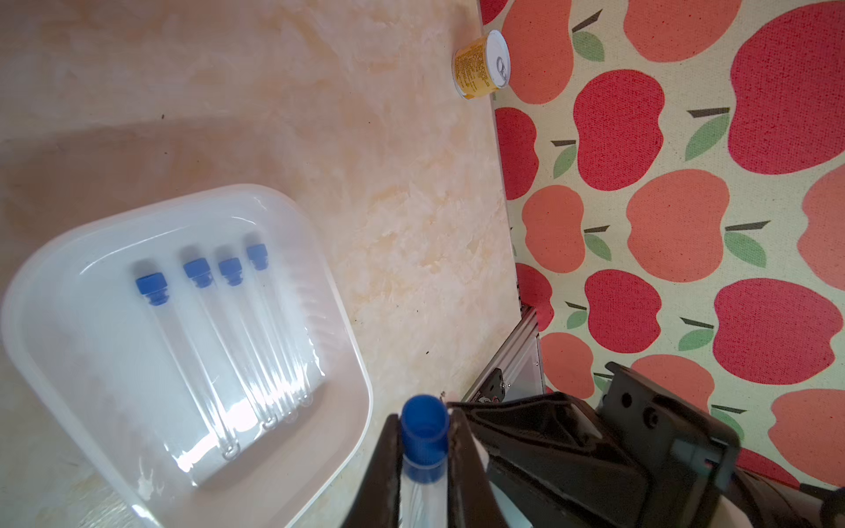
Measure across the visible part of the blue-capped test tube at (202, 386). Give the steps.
Actual size ~ 16.4 cm
Endpoints: (147, 275), (236, 455)
Apparent size = sqrt((236 - 147)**2 + (455 - 275)**2) = 201 px
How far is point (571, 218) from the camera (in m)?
0.62
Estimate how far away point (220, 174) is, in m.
0.25
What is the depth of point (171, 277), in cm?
22.5
